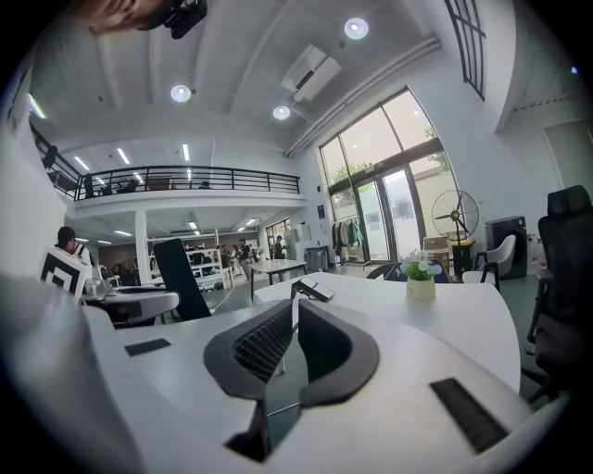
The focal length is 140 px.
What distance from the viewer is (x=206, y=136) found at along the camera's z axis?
3908mm

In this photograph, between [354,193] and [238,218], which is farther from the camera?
[238,218]

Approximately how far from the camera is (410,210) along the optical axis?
9.238 feet

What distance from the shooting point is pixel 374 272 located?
50.70 inches

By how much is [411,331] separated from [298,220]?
5.646 metres

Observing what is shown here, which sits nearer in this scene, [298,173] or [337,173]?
[337,173]

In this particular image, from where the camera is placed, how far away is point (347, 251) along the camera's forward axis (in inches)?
177.61

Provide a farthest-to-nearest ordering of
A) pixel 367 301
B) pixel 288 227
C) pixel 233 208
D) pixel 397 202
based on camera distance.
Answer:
pixel 288 227 → pixel 233 208 → pixel 397 202 → pixel 367 301

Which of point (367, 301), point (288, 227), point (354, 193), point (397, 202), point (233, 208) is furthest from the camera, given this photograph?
point (288, 227)

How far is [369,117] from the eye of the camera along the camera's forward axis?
3201 mm

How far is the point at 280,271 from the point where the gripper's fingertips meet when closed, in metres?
1.656

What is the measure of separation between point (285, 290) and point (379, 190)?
146.54 inches

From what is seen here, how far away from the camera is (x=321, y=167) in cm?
475.9

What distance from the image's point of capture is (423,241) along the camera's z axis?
2.296 m

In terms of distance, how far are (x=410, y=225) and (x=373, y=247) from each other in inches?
45.65

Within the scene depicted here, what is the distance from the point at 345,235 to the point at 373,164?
7.018 feet

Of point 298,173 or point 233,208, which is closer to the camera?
point 233,208

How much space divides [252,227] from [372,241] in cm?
492.3

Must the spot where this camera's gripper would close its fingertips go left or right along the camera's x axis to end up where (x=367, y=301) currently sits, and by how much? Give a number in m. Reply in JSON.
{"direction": "right", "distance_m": 0.310}

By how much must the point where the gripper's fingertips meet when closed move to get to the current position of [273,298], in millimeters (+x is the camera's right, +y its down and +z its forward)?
(-124, 325, 635)

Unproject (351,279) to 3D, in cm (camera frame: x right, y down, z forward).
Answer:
(36.0, 31.2, 86.3)

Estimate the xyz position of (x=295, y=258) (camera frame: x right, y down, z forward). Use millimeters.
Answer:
(-77, 1087, 5598)

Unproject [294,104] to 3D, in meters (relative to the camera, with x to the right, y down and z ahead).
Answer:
(-0.089, -4.053, 3.512)

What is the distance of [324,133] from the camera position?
429.5cm

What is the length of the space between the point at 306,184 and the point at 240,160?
264.6 cm

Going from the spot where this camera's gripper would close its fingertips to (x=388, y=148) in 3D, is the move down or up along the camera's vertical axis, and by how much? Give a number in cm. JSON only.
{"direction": "up", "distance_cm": 225.0}

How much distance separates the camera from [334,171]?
4.584 m
